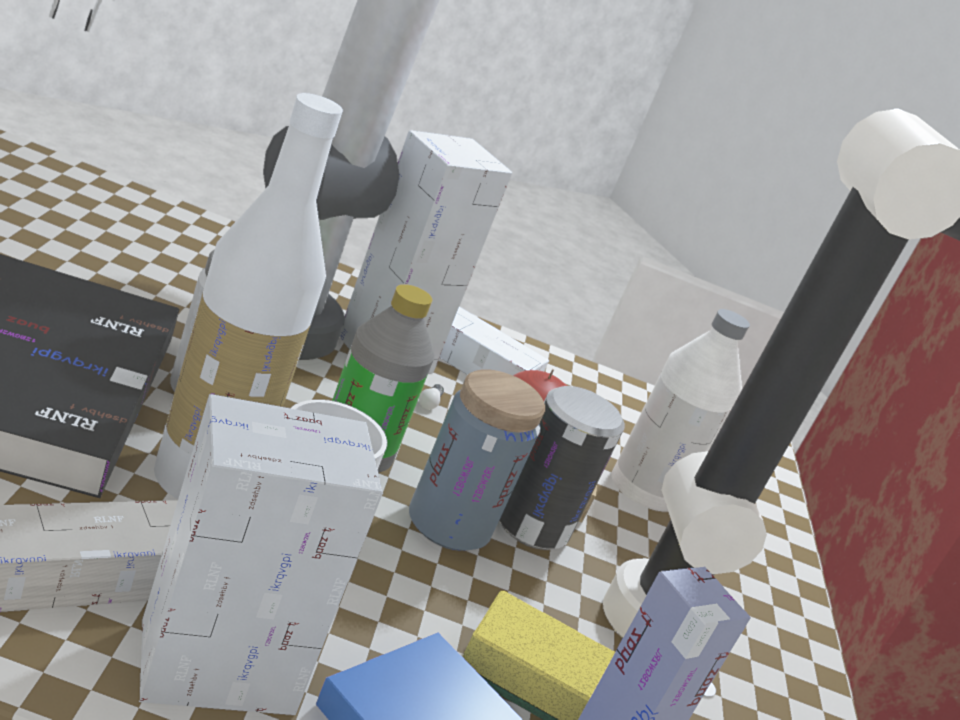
The box at 256,556 or the sponge at 536,659, farther from camera?
the sponge
Please report the distance between the lens and the spot at 770,294. Measure in m.
about 3.70 meters
How far back from the lens is the jar at 476,460 (m)?
about 0.86 meters
Checking: how far is the spot at 840,455 from my camera right now (m)?
about 2.42 meters
